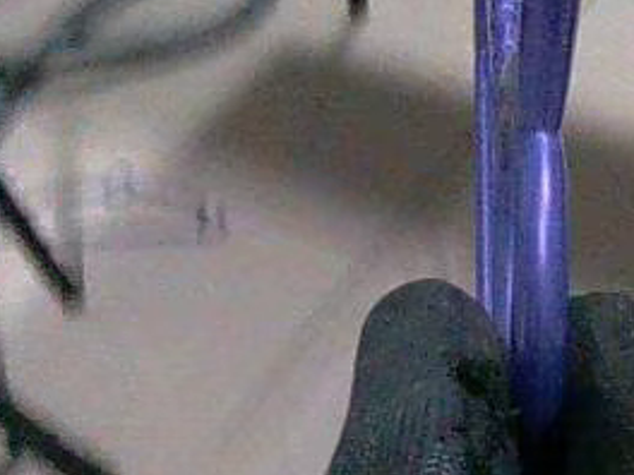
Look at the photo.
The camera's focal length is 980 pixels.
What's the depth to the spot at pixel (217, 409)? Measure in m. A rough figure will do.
0.92 m

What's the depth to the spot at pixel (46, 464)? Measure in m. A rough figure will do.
0.94 m

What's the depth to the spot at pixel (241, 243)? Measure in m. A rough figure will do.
1.05 m

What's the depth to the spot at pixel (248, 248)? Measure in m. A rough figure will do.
1.04 m

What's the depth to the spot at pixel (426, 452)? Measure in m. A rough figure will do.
0.07 m

